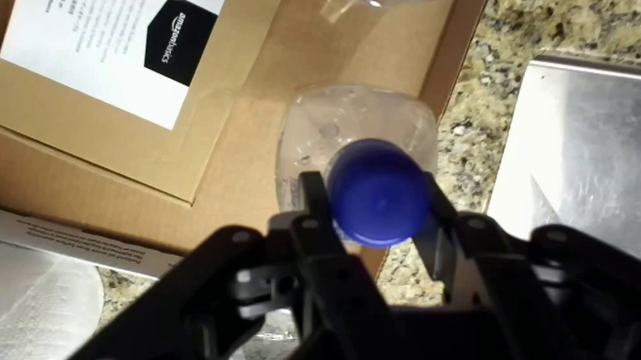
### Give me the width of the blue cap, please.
33mm.

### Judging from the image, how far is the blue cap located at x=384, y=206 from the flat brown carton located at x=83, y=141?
282mm.

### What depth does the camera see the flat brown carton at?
358mm.

